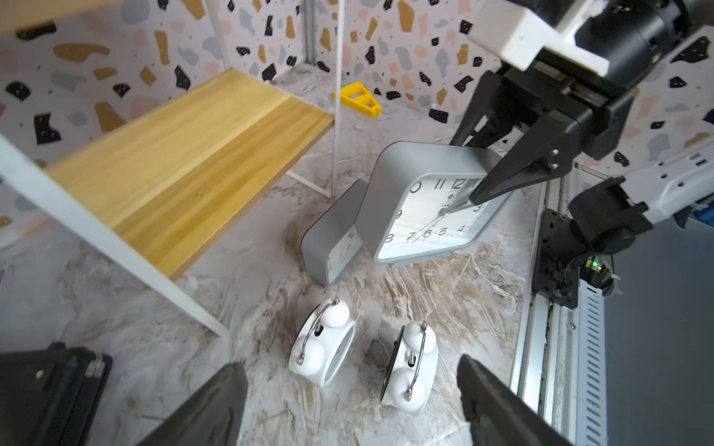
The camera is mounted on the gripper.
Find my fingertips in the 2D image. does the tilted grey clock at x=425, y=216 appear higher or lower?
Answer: Higher
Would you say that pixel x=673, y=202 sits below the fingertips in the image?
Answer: Nope
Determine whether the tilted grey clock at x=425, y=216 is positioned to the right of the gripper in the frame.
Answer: Yep
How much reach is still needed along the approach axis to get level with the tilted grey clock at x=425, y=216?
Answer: Roughly 0.155 m
